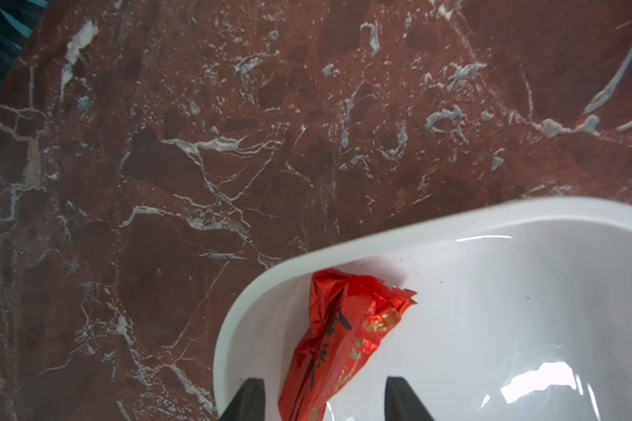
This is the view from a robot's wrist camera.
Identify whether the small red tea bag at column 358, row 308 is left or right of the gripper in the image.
Right.
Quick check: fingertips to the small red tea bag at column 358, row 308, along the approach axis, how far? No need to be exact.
4 cm.
